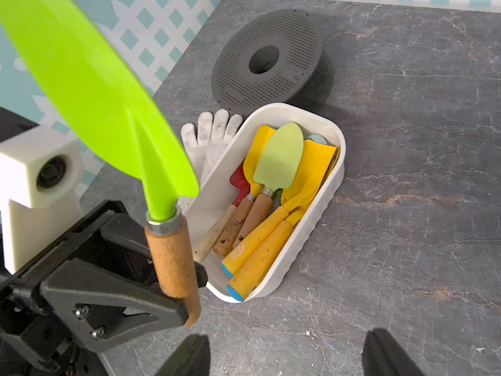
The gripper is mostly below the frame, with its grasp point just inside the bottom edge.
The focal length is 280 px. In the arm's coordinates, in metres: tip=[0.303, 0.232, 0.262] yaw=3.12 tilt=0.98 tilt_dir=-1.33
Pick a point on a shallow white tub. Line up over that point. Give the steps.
Shallow white tub: pixel (339, 158)
Where the gripper would land: (368, 350)
Gap right in the image ≈ -0.003 m
Gap up in the image ≈ 0.192 m
Image right, in the arm's axes = (cos(yaw), sin(yaw)) = (cos(3.12), sin(3.12)) = (-1.000, 0.022)
Image up, in the arm's axes = (-sin(yaw), cos(yaw)) = (-0.022, -1.000)
Move = gap right × image right + gap up × image up = -0.003 × (-1.000, 0.022) + 0.192 × (-0.022, -1.000) = (-0.001, -0.192) m
New position = tip + move = (0.303, 0.232) + (-0.001, -0.192) = (0.302, 0.040) m
Length of the move = √((-0.001)² + (-0.192)²) = 0.192 m
Lined up before moving (within 0.02 m)? 0.192 ≥ 0.02, so no
